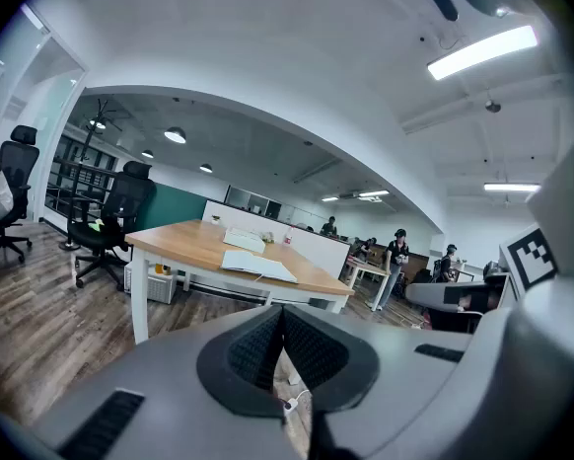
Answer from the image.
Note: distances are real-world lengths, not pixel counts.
line length the point at 356,311 to the point at 286,223: 1.94 m.
camera depth of the point at 342,311: 2.08 m.
shallower of the point at 410,219 and the point at 198,232: The point at 198,232.
shallower of the point at 306,233 and the point at 162,301: The point at 162,301.
distance between the point at 306,233 and the point at 198,232: 1.11 m.
camera range to the point at 286,223: 1.57 m.
camera range to the point at 356,311: 2.18 m.
